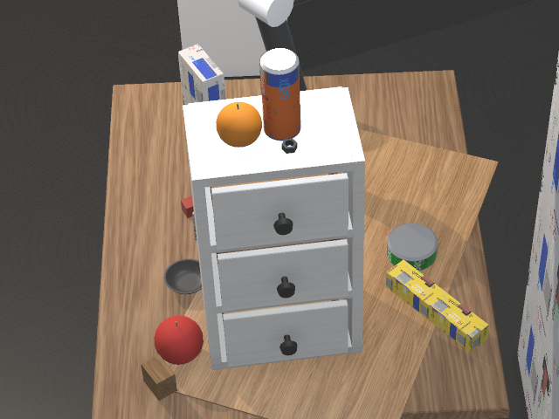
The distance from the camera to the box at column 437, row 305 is 2.5 m.
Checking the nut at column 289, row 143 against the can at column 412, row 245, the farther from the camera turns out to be the can.
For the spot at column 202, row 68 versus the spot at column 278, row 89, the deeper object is the spot at column 202, row 68.
